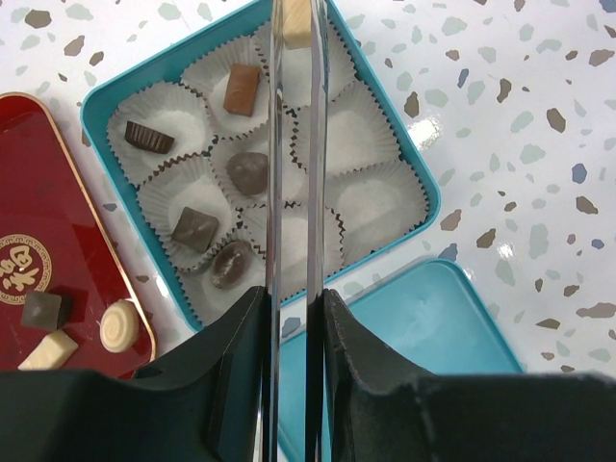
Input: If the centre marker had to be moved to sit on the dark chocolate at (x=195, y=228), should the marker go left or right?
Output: left
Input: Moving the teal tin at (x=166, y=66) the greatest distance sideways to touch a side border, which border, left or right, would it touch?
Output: right
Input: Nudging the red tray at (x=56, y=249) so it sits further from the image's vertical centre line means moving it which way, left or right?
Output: left
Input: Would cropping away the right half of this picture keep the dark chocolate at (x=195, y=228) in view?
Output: yes
